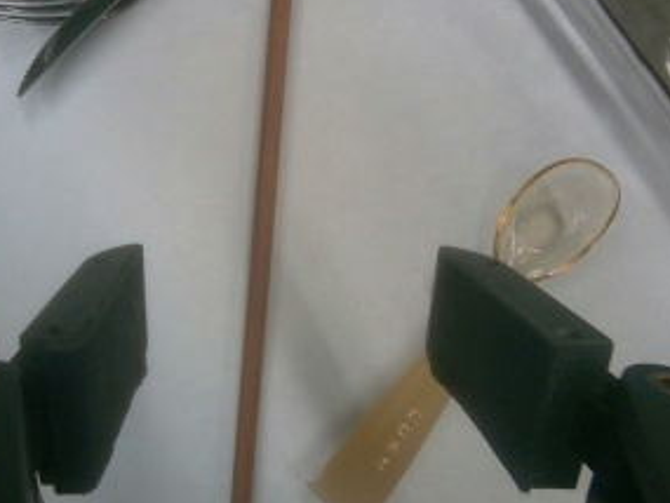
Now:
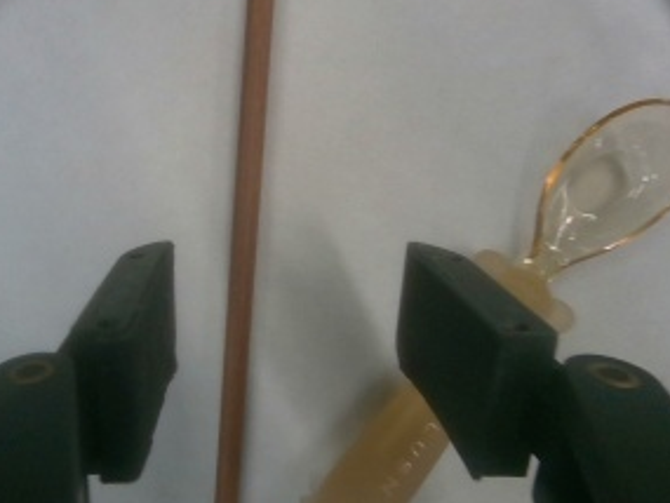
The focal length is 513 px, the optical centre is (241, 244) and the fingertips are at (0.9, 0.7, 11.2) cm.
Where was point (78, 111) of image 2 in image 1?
[129, 166]
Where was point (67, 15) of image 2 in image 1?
[124, 94]
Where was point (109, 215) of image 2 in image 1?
[151, 246]
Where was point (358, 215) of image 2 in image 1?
[353, 248]
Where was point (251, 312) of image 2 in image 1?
[265, 325]
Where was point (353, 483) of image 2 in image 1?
[351, 462]
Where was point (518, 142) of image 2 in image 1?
[475, 191]
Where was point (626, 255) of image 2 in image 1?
[567, 279]
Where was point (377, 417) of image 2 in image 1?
[371, 411]
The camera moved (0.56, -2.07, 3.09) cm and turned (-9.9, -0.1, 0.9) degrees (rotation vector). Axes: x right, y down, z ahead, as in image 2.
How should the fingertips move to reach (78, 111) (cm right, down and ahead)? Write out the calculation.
Same point in image 1: (129, 166)
Lens distortion: small
Corrected for the turn = (129, 166) rotated by (9.9, 0.1, -0.9) degrees = (123, 74)
Shift in x = 123 - 78 = 45 px
Pixels from centre = 123 - 241 = -118 px
Depth = (focal length * move right - pixels from centre * move ahead) / shift = (513 * 0.56 - (-118) * 3.09) / 45 = (287.28 - (-364.62)) / 45 = 651.9 / 45 = 14.5 cm
Right of the camera = (x - centre x) * depth / focal length = (78 - 241) * 14.5 / 513 = -4.6 cm
Down from the camera = (y - centre y) * depth / focal length = (111 - 244) * 14.5 / 513 = -3.8 cm
Offset = (right, down, depth) - fingertips = (-4.6, -3.8, 14.5) - (0.9, 0.7, 11.2) = (-5.5, -4.5, 3.3) cm
Is that point where the fingertips would close? no
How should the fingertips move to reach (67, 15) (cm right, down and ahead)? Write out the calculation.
Same point in image 1: (124, 94)
Lens distortion: small
Corrected for the turn = (124, 94) rotated by (9.9, 0.1, -0.9) degrees = (114, -6)
Shift in x = 114 - 67 = 47 px
Pixels from centre = 114 - 241 = -127 px
Depth = (focal length * move right - pixels from centre * move ahead) / shift = (513 * 0.56 - (-127) * 3.09) / 47 = (287.28 - (-392.43)) / 47 = 679.71 / 47 = 14.5 cm
Right of the camera = (x - centre x) * depth / focal length = (67 - 241) * 14.5 / 513 = -4.9 cm
Down from the camera = (y - centre y) * depth / focal length = (15 - 244) * 14.5 / 513 = -6.5 cm
Offset = (right, down, depth) - fingertips = (-4.9, -6.5, 14.5) - (0.9, 0.7, 11.2) = (-5.8, -7.2, 3.3) cm
Is that point where the fingertips would close? no
